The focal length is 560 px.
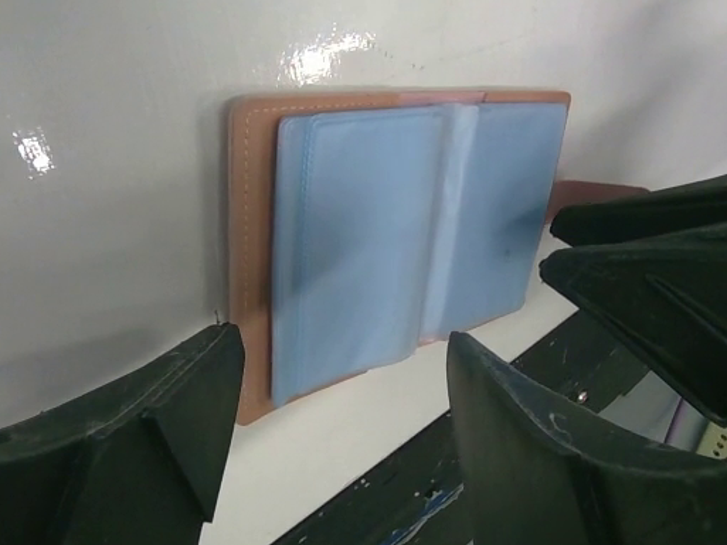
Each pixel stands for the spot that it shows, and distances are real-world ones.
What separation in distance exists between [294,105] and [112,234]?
0.058 metres

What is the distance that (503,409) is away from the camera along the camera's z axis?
0.293 ft

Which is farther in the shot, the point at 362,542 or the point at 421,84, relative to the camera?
the point at 362,542

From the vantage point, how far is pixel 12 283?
4.90 inches

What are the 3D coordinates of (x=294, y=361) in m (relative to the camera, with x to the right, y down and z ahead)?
(-0.023, 0.029, 0.182)

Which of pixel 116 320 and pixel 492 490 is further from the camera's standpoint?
pixel 116 320

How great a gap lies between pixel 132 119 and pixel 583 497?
0.120 meters

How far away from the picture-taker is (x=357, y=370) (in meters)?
0.206

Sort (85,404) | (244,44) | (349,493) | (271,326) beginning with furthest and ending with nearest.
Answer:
(349,493) > (271,326) > (244,44) > (85,404)

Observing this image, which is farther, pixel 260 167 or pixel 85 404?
pixel 260 167

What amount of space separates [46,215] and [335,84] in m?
0.084

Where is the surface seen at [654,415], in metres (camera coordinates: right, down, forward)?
(0.279, 0.137, 0.529)

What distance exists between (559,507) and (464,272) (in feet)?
0.557

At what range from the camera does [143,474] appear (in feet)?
0.276

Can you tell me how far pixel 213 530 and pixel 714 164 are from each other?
38.4 cm

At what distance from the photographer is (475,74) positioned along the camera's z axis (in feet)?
0.642

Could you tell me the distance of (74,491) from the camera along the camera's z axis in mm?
64

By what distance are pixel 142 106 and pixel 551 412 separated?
10.9cm

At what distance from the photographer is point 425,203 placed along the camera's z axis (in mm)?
197

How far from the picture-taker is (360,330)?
198 millimetres

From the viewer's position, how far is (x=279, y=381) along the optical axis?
0.595 feet

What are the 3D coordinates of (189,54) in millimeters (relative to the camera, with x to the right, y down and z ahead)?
(-41, -52, 131)

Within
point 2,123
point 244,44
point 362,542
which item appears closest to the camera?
point 2,123
